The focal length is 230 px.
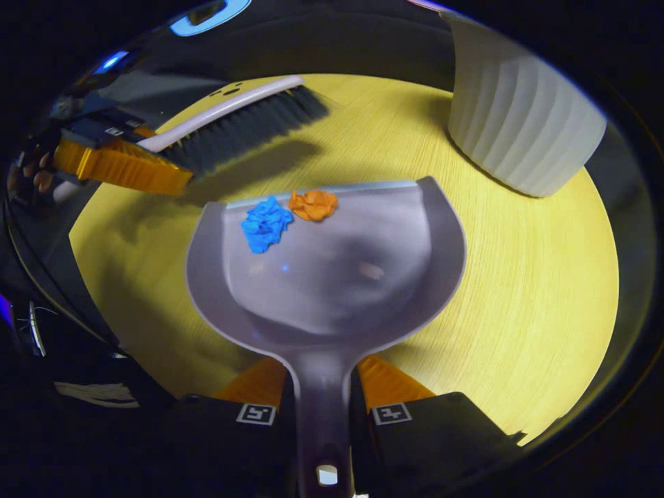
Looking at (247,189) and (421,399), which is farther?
(247,189)

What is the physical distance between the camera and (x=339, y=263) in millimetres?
157

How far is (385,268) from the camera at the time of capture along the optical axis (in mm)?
152

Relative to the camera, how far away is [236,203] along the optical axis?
0.591 ft

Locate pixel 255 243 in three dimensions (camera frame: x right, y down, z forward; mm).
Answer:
(-60, -5, 167)

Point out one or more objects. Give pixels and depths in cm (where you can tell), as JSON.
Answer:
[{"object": "lilac dustpan", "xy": [332, 277], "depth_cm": 15.4}, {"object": "bin", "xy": [519, 124]}, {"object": "blue paper ball", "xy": [265, 223], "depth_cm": 17.0}, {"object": "orange paper ball", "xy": [312, 204], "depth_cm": 16.7}, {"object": "broom", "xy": [235, 124], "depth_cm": 11.9}]

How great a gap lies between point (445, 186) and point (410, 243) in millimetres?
87

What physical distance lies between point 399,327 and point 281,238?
4.41 inches

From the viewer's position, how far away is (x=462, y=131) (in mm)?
178

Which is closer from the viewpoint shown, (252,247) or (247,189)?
(252,247)

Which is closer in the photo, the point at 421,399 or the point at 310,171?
the point at 421,399

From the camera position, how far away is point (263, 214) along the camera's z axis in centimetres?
17.2

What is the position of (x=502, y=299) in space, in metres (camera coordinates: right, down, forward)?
(0.135, 0.043, 0.131)

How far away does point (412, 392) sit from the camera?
0.076m

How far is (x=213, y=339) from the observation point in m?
0.146

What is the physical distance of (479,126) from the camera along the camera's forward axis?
14.7 cm

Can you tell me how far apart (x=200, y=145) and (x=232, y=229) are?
8.6 cm

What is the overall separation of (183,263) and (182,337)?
8.2 cm
